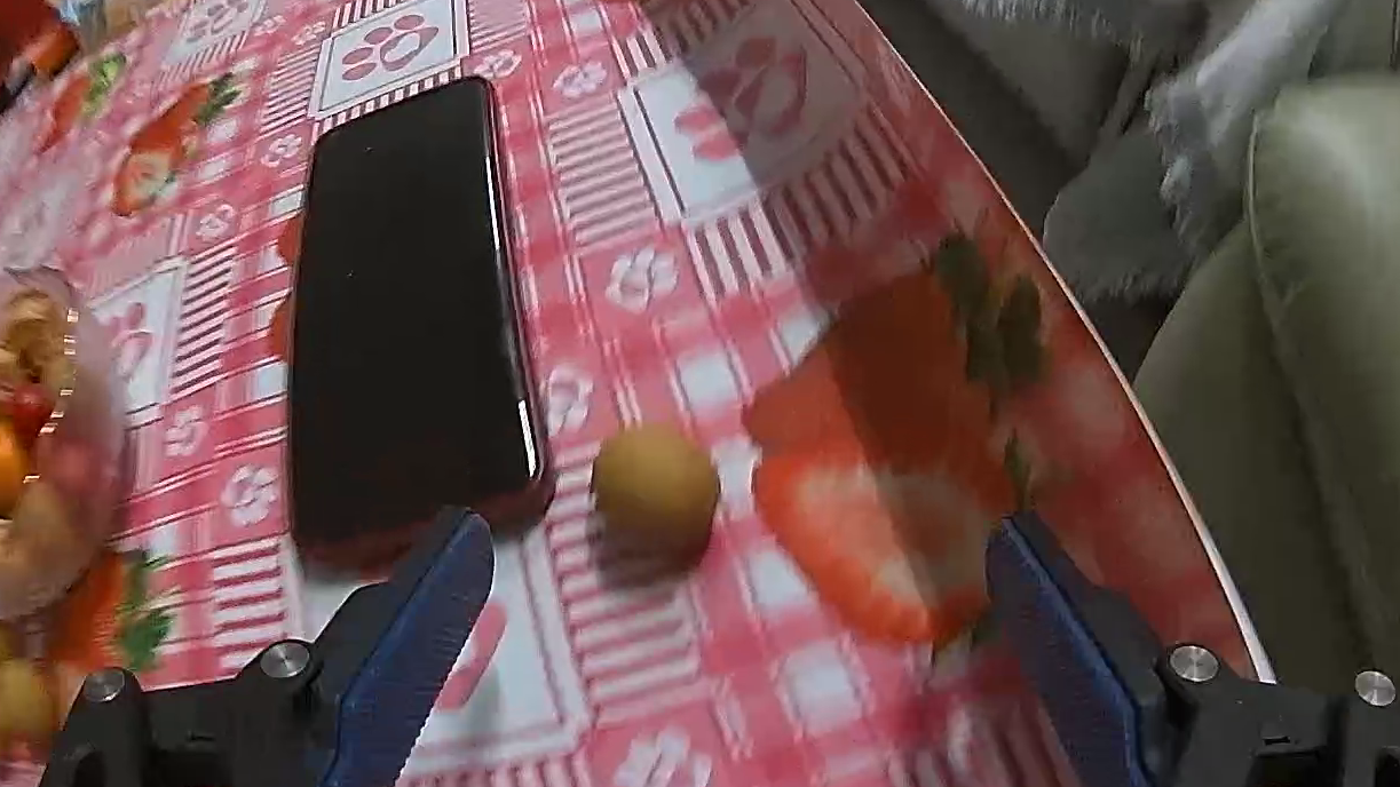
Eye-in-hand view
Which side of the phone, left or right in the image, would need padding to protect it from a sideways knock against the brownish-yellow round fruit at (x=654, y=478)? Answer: Right.
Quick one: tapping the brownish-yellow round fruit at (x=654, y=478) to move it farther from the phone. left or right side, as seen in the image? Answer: Left.
